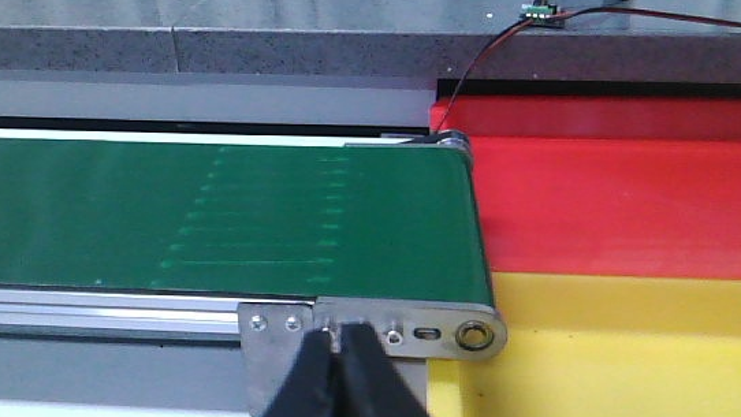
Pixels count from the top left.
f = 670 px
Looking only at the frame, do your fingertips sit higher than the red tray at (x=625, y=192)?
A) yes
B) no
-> B
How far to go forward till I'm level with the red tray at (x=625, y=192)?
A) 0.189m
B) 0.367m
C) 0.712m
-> B
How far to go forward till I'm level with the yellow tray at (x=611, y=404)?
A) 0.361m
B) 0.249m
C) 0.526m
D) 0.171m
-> D
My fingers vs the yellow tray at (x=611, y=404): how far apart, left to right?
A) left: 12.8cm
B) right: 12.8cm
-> B
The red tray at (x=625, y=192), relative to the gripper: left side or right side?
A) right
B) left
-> A
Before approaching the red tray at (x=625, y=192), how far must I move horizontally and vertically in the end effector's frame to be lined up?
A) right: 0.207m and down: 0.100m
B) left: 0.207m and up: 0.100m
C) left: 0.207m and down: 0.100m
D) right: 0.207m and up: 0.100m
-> A
